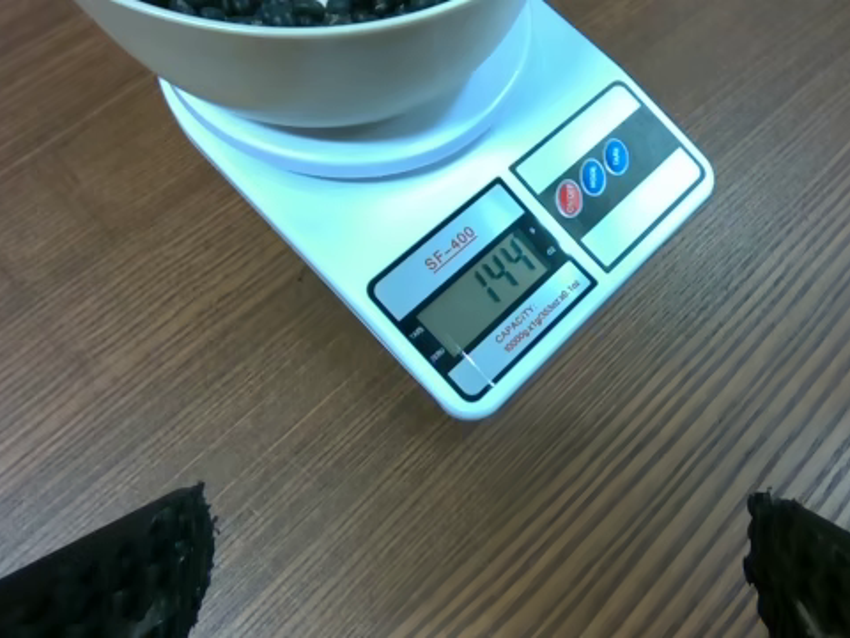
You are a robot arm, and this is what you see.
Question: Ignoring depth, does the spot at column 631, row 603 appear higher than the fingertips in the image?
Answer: No

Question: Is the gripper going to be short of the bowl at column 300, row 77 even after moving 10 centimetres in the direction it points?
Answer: No

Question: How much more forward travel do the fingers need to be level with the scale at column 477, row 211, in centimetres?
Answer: 13.9 centimetres

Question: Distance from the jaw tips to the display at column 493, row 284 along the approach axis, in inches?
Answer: 4.9 inches

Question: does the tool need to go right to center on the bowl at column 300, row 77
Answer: No

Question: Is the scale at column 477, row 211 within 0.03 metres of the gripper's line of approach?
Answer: Yes

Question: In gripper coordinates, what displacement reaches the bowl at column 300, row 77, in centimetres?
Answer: 4.8 centimetres to the left, 6.4 centimetres up, 8.7 centimetres forward

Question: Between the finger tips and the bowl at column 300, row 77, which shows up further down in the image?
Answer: The finger tips

